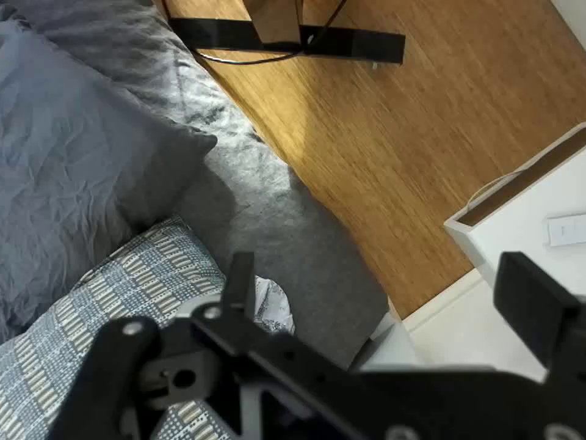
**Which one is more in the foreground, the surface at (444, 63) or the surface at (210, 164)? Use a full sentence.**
Checking the surface at (444, 63) against the surface at (210, 164), the one with less depth is the surface at (210, 164).

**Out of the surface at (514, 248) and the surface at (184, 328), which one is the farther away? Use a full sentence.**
Comparing the surface at (184, 328) and the surface at (514, 248), the more distant object is the surface at (514, 248).

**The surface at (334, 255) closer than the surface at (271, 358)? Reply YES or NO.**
NO.

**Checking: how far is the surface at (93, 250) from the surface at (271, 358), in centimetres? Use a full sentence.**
The actual distance between the surface at (93, 250) and the surface at (271, 358) is close to 76.7 cm.

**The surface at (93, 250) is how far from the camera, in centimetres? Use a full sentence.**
The estimated depth of the surface at (93, 250) from the camera is 77.6 cm.

